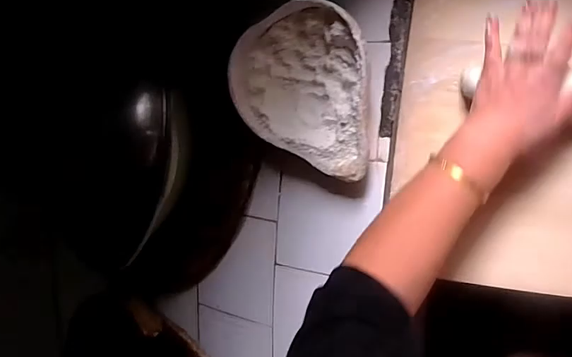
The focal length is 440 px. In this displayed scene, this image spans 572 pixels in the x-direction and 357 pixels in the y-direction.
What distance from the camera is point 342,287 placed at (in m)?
0.353

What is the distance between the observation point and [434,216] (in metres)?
0.336

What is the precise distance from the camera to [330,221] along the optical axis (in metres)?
0.550

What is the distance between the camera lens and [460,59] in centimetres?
45.7

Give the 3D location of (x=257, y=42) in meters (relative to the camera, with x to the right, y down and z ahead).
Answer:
(-0.042, -0.162, 0.515)

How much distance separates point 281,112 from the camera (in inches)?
20.29

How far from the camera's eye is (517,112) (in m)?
0.347

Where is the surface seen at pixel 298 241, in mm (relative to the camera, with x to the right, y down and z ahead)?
(15, 82, 577)

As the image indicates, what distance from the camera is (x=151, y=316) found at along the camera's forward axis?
67.8cm

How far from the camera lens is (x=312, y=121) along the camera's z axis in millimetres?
509

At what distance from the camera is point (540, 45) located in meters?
0.339

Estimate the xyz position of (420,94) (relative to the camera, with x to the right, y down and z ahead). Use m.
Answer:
(0.155, -0.101, 0.490)
